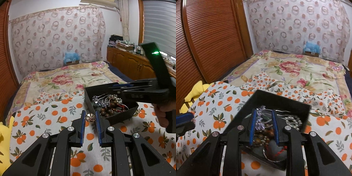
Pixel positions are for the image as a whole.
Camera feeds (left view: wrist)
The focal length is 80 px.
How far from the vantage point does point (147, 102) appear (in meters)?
0.109

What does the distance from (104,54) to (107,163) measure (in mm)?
2356

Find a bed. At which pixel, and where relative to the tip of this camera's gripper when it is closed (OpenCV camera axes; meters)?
(69,79), offset (-0.232, -0.141, 0.873)

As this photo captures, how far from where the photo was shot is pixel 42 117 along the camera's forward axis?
0.235 m

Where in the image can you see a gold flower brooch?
[90,117]

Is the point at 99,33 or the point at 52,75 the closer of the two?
the point at 52,75

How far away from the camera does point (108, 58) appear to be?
7.207ft

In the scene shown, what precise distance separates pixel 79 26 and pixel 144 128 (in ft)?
6.939

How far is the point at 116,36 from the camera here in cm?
173.6

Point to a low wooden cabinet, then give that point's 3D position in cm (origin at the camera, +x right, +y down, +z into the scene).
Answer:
(129, 62), at (82.9, -53.1, 150.1)

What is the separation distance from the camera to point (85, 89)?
0.851 feet

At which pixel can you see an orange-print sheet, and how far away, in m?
(47, 116), 0.240 m

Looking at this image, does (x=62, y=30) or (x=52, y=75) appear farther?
(x=62, y=30)

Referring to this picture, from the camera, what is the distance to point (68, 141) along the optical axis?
62 mm

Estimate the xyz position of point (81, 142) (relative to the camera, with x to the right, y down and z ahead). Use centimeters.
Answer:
(-0.7, 5.0, 6.5)

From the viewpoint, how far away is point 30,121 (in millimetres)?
217

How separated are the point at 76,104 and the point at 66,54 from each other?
185.4cm

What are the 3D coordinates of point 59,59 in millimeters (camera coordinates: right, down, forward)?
(-681, -703, 1846)

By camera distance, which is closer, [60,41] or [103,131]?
[103,131]

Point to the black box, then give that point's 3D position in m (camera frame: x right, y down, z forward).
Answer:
(120, 116), at (0.086, 0.074, 0.197)

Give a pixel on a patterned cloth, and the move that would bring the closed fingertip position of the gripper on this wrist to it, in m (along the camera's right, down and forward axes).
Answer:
(58,36), offset (-0.679, -1.206, 1.415)

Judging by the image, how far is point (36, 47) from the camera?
1.452 meters

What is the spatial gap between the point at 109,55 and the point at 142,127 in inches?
87.45
